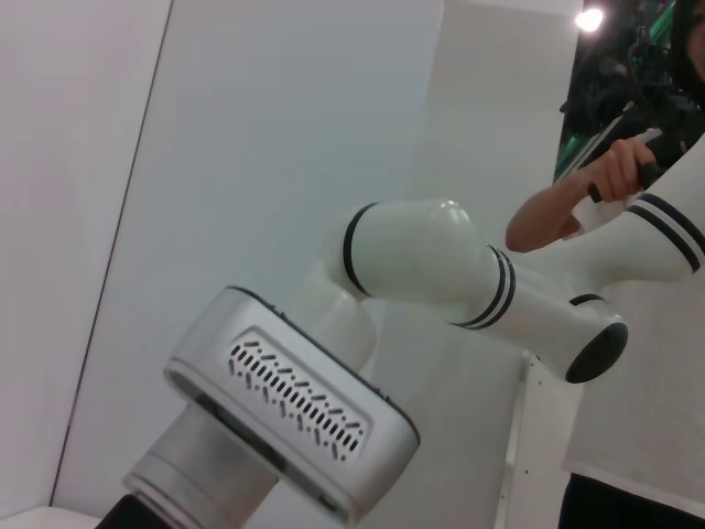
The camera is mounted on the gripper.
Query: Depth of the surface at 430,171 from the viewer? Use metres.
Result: 2.02 m.
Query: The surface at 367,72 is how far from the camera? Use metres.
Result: 1.00 m.
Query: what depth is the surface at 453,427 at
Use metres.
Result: 1.95 m.
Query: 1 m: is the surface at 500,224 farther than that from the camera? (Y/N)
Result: Y.
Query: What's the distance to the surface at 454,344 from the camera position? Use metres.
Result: 1.97 m.
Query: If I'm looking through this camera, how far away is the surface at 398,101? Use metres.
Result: 0.99 m.
